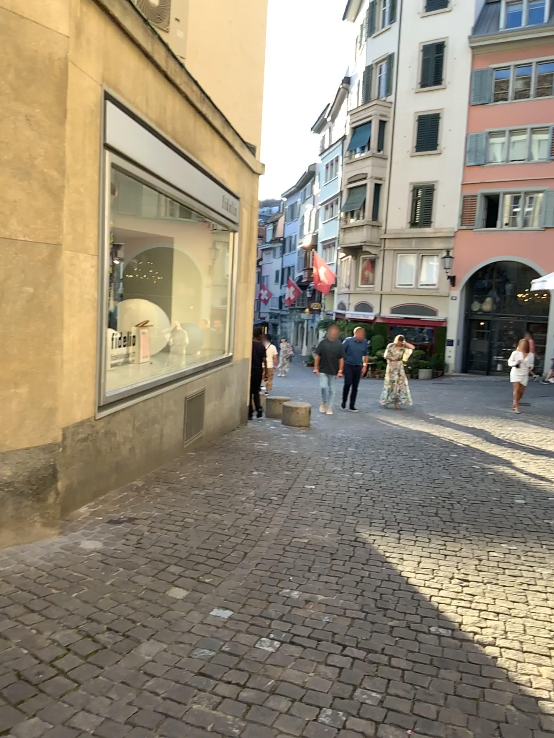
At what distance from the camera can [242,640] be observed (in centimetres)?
280

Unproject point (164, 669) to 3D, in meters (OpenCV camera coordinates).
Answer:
(-0.45, 1.25, 2.50)

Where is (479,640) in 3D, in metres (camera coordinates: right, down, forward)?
(0.97, 1.34, 2.96)

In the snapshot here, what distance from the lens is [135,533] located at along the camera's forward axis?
4062 millimetres

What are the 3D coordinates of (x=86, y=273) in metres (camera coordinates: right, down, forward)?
(-1.32, -0.61, 4.30)

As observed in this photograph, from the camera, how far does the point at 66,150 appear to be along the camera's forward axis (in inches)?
146

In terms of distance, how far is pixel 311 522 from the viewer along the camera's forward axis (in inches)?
185

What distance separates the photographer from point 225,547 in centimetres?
400

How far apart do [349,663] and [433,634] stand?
1.83 ft

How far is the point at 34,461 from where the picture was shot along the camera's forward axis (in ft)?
11.9

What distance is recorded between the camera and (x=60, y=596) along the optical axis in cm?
302

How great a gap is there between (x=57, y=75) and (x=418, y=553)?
12.2 feet

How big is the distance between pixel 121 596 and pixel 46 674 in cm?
74

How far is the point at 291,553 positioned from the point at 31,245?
2460 millimetres

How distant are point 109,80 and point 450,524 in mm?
4212

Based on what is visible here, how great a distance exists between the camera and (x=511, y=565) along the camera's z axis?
13.1 feet

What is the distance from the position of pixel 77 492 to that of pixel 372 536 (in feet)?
6.97

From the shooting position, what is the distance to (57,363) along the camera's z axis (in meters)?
3.81
